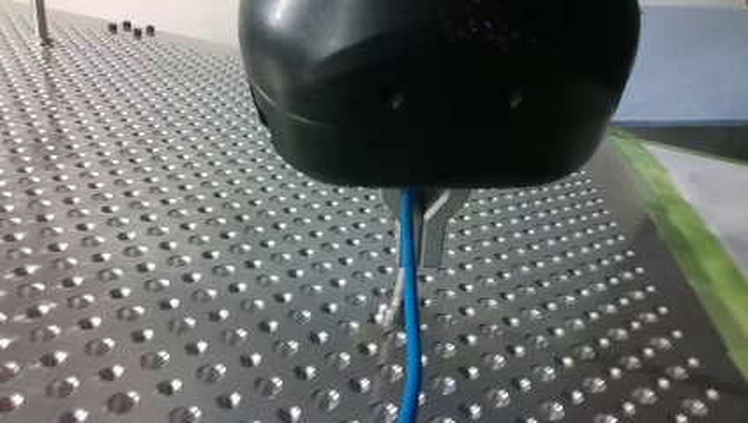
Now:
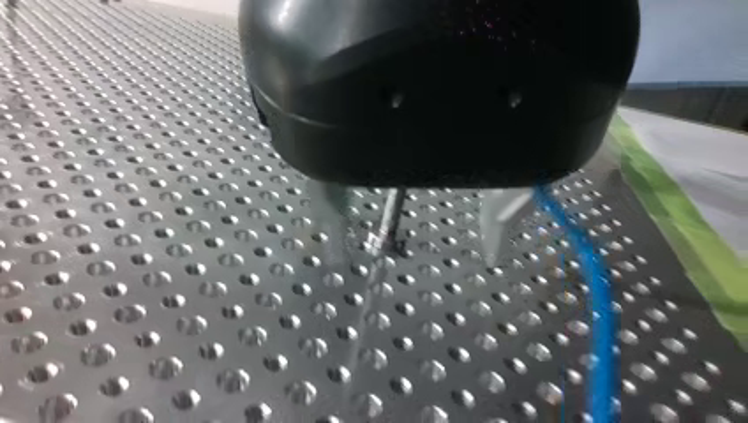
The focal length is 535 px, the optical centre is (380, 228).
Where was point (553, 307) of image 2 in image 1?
[576, 397]
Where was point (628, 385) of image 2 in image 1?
out of view
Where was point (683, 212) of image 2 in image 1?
[725, 275]
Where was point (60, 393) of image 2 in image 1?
out of view
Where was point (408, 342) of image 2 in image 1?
out of view
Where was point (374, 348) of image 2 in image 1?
out of view
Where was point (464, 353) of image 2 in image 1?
out of view
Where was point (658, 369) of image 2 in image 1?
out of view
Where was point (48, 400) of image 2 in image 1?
out of view
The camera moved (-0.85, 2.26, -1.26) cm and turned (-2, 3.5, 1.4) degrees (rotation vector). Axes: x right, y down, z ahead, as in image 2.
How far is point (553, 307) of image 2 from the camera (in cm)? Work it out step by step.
Match in image 1: (576, 397)
Lens distortion: small
Without the rotation = (576, 397) rotated by (2, -3.5, -1.4) degrees = (542, 369)
Disparity in y = 369 - 307 = 62 px
Pixels from centre = 369 - 228 = 141 px
Depth = (focal length * move down - pixels from centre * move ahead) / disparity = (535 * 2.26 - 141 * (-1.26)) / 62 = (1209.1 - (-177.66)) / 62 = 1386.76 / 62 = 22.4 cm
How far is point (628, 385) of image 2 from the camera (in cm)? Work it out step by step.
Match in image 1: out of view, so can't triangulate
Depth: about 19.0 cm
